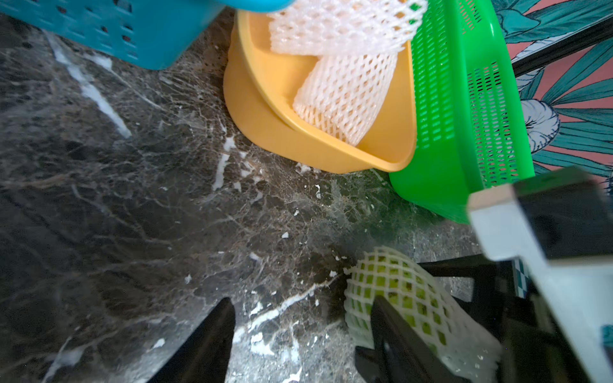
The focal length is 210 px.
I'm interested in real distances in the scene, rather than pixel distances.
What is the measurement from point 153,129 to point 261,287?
11.9 centimetres

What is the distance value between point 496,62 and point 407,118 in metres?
0.359

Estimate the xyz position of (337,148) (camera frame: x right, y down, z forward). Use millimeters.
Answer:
(22, -21, 127)

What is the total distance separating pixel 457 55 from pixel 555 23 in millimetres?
572

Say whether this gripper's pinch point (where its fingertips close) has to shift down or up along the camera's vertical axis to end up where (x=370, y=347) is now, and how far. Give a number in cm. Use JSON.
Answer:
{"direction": "down", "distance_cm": 6.1}

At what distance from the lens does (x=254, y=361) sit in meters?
0.141

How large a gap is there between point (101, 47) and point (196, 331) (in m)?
0.138

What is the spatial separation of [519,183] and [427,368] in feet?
0.309

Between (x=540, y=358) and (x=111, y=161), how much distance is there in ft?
0.774

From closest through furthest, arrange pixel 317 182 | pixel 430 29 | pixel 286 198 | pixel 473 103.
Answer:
pixel 286 198 < pixel 317 182 < pixel 430 29 < pixel 473 103

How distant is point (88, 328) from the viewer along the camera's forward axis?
0.100 metres

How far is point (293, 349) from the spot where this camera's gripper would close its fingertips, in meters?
0.089

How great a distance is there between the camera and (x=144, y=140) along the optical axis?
12.6 centimetres

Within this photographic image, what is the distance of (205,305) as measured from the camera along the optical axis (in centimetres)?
13.0

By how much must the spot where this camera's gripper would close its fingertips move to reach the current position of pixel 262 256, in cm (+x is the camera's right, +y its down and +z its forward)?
(-2.8, -0.3, 6.1)

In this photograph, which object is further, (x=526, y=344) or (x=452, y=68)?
(x=452, y=68)

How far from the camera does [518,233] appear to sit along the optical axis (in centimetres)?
9.8

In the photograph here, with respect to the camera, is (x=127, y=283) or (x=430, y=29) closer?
(x=127, y=283)

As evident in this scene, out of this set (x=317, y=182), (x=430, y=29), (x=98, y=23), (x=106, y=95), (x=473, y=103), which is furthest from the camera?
(x=473, y=103)

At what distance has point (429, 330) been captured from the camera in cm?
13.9

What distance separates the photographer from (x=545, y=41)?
20.75 inches

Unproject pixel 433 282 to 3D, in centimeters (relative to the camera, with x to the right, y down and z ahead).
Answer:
(9.8, 6.7, 15.9)

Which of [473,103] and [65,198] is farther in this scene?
[473,103]

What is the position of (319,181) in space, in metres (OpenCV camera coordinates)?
(0.017, -0.004, 0.201)

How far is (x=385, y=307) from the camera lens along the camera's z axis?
0.276 ft

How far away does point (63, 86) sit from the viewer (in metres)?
0.109

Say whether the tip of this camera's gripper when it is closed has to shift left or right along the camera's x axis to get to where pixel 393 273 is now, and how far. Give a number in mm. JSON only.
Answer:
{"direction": "right", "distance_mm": 71}
